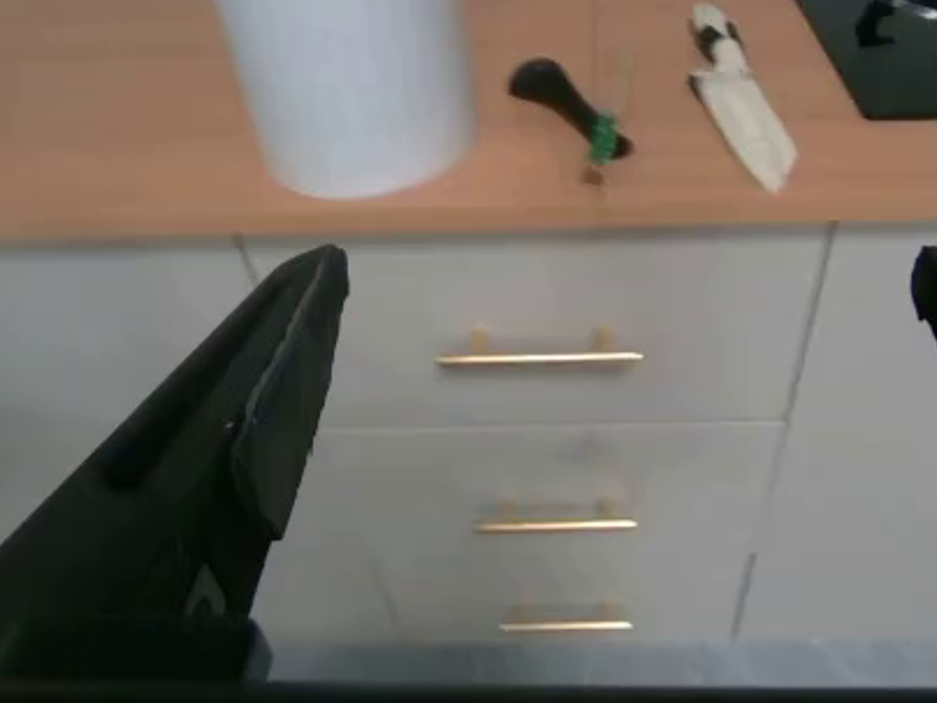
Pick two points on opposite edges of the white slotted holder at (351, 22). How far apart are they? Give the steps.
True size ≈ 13.7 cm
Edge pixels: (230, 38), (460, 9)
Size in pixels = √((460 - 230)² + (38 - 9)²) = 232 px
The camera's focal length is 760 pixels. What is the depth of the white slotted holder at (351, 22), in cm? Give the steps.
Depth = focal length · true size / size in pixels = 760 · 13.7 / 232 = 44.9 cm
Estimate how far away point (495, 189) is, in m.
0.495
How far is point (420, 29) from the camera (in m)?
0.450
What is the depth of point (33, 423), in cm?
66.3
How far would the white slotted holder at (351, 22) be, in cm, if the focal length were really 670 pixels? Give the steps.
Depth = focal length · true size / size in pixels = 670 · 13.7 / 232 = 39.6 cm
